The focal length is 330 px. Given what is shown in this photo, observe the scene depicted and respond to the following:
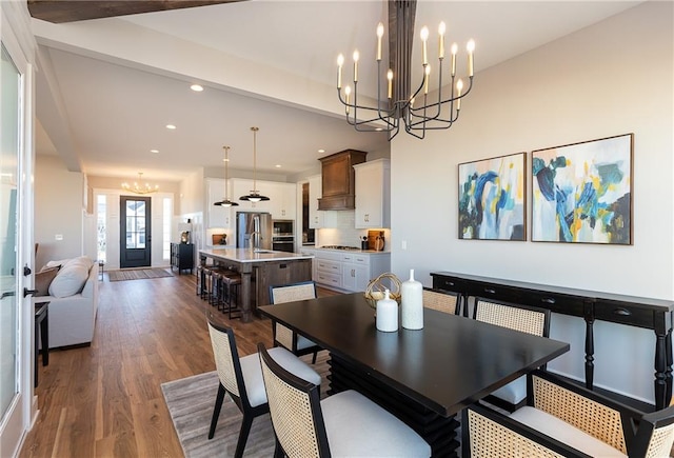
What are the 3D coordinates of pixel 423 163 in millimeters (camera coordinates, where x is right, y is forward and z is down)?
(1042, 3912, -783)

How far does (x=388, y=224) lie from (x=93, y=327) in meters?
4.43

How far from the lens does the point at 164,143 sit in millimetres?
5922

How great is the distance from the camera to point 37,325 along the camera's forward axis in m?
2.59

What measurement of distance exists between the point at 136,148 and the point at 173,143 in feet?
3.15

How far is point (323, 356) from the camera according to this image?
339 cm

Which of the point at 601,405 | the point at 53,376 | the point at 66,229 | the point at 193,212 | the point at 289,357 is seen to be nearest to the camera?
the point at 601,405

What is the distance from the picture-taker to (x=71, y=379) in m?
2.82

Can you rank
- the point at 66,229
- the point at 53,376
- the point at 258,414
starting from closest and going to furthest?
the point at 258,414 → the point at 53,376 → the point at 66,229

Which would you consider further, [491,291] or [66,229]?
[66,229]

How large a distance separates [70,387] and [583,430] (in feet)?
11.5

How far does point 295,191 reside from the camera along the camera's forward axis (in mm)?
8859

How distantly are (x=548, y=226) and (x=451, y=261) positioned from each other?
3.44 ft

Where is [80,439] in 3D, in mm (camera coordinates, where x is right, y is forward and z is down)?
(-1597, 2031, 1312)

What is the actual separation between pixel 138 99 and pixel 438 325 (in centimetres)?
419

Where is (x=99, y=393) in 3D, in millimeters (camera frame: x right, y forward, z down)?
(-1886, 2590, 1305)

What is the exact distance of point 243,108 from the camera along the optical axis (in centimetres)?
425

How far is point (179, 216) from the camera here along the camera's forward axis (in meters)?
10.6

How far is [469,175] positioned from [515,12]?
1.45m

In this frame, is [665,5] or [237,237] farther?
[237,237]

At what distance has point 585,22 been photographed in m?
2.55

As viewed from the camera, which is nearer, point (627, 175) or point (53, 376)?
point (627, 175)

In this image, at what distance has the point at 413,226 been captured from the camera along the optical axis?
403 centimetres
